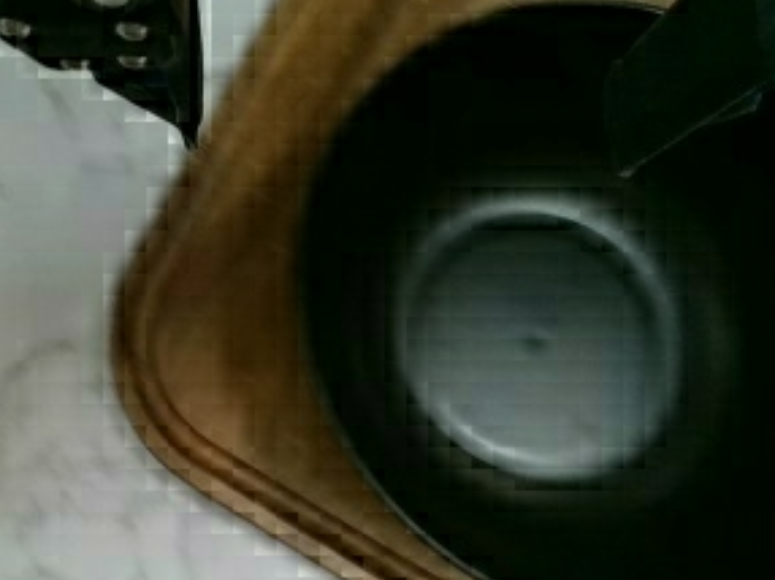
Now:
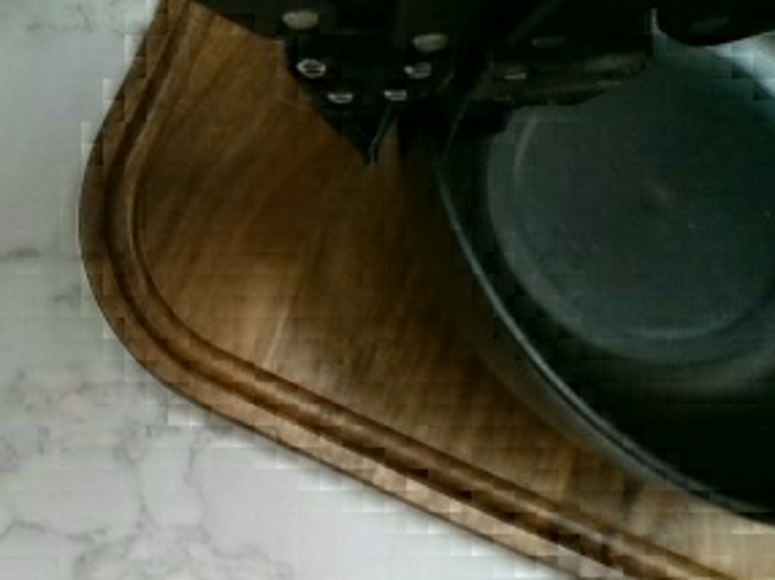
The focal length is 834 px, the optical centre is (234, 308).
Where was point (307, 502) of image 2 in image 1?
[276, 576]
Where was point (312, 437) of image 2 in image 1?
[283, 524]
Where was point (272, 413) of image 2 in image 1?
[250, 500]
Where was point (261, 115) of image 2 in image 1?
[262, 252]
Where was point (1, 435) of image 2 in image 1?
[31, 495]
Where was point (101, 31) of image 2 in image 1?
[138, 175]
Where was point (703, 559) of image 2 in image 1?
out of view
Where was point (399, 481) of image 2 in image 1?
[350, 566]
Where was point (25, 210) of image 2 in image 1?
[68, 311]
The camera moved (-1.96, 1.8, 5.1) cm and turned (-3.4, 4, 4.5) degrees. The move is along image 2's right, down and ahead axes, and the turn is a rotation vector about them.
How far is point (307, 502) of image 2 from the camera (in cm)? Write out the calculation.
Same point in image 1: (276, 576)
Lens distortion: small
Without the rotation = (276, 576) rotated by (3.4, -4, -4.5) degrees = (236, 520)
Shift in x = 236 − 307 = -71 px
Pixels from centre = 236 − 234 = 2 px
Depth = (focal length × move right − pixels from centre × move ahead) / shift = (834 × (-1.96) − 2 × 5.1) / (-71) = (-1634.64 − 10.2) / (-71) = -1644.84 / (-71) = 23.2 cm
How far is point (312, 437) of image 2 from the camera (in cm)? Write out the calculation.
Same point in image 1: (283, 524)
Lens distortion: small
Without the rotation = (283, 524) rotated by (3.4, -4, -4.5) degrees = (239, 469)
Shift in x = 239 − 312 = -73 px
Pixels from centre = 239 − 234 = 5 px
Depth = (focal length × move right − pixels from centre × move ahead) / shift = (834 × (-1.96) − 5 × 5.1) / (-73) = (-1634.64 − 25.5) / (-73) = -1660.14 / (-73) = 22.7 cm
